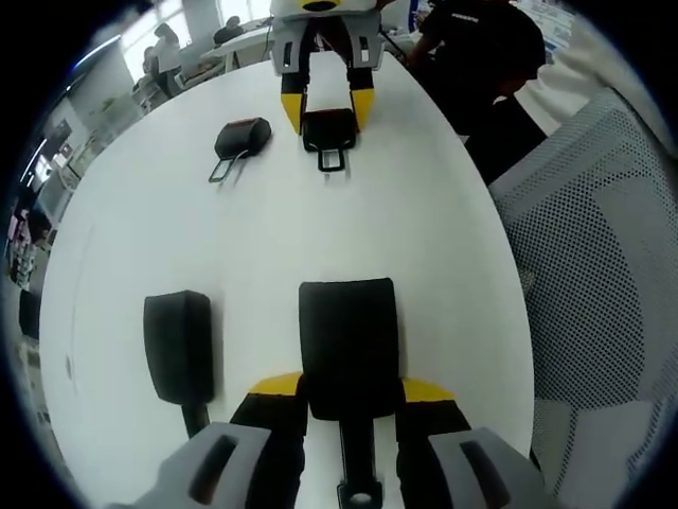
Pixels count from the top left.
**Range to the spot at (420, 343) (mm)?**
127 millimeters

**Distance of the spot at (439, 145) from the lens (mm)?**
188 millimeters

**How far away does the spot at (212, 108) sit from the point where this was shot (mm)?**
239 millimeters

